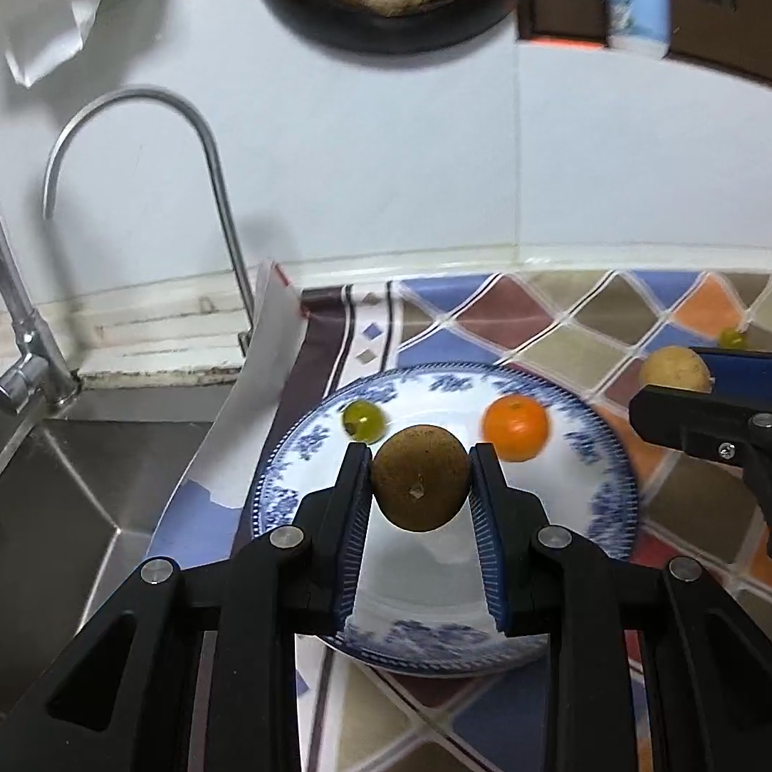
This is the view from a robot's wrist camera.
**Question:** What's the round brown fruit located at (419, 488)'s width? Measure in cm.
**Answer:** 2.4 centimeters

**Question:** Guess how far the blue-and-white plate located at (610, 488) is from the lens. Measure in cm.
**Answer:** 21.3 centimeters

